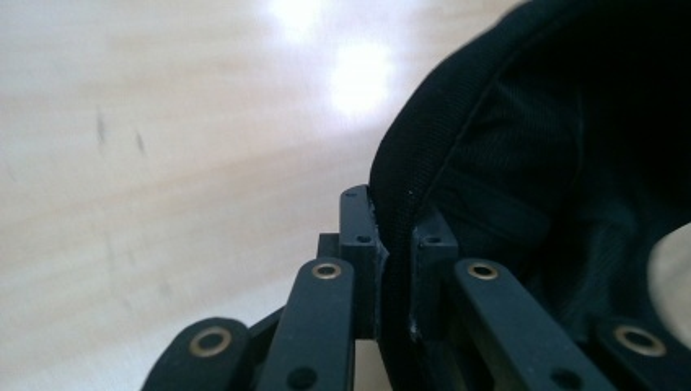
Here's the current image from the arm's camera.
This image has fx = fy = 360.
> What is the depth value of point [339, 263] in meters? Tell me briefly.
The depth of point [339, 263] is 0.075 m.
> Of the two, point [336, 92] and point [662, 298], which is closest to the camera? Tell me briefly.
Of point [336, 92] and point [662, 298], nearest the camera position is point [662, 298].
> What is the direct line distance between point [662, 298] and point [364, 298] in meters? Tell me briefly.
The estimated distance from point [364, 298] to point [662, 298] is 0.213 m.
